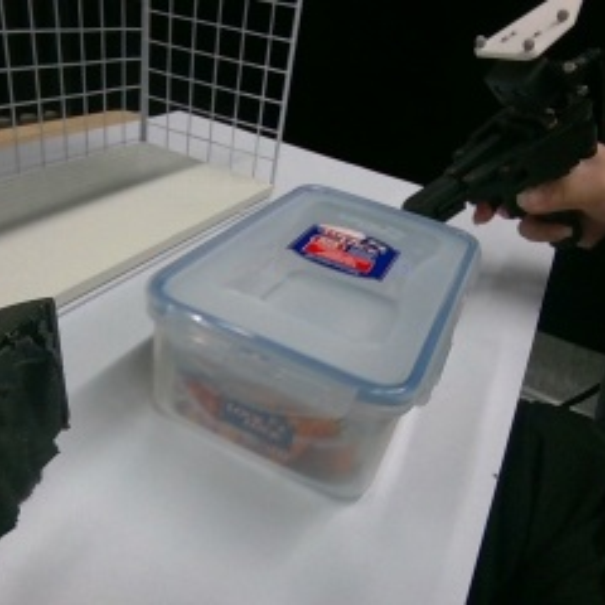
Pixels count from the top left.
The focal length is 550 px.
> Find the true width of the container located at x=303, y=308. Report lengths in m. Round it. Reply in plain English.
The width across the container located at x=303, y=308 works out to 0.12 m.
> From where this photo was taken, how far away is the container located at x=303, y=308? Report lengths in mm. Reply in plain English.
The range from the camera to the container located at x=303, y=308 is 236 mm.
